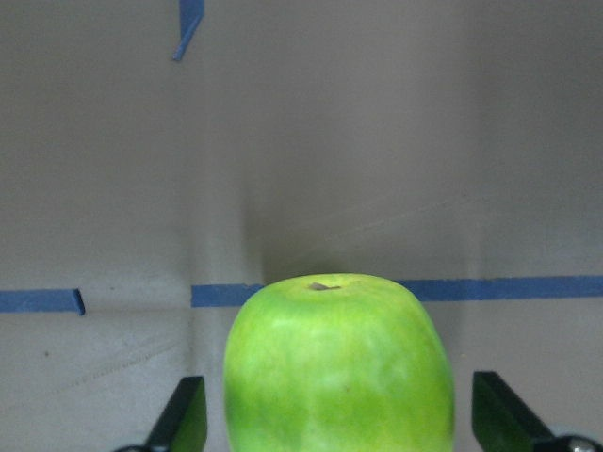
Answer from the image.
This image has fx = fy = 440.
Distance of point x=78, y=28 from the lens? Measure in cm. 18
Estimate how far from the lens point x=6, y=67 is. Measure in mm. 179
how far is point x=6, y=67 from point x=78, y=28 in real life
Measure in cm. 3
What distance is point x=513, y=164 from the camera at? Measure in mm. 188
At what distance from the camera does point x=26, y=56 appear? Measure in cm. 18
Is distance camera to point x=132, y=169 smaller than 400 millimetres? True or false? true
